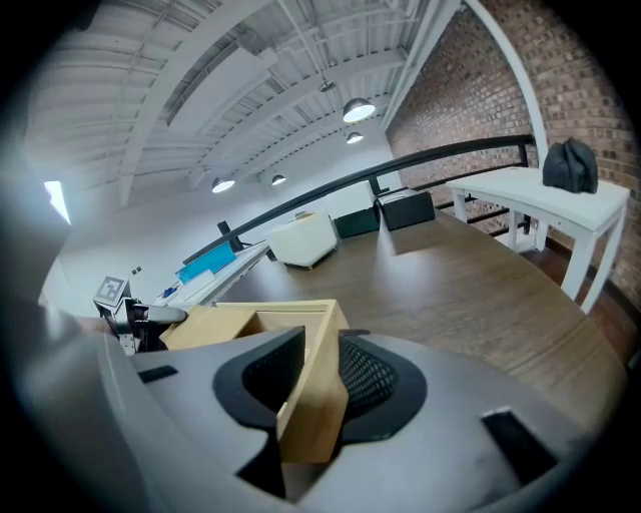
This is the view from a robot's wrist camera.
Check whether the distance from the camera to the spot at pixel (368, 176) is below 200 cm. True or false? True
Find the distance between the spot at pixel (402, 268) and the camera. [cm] 26.5 cm
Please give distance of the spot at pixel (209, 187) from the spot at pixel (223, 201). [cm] 68.2 cm
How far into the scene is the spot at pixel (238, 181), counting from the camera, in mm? 5189 mm
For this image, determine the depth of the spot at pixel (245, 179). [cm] 554.8 cm
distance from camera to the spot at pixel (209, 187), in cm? 403.4 cm
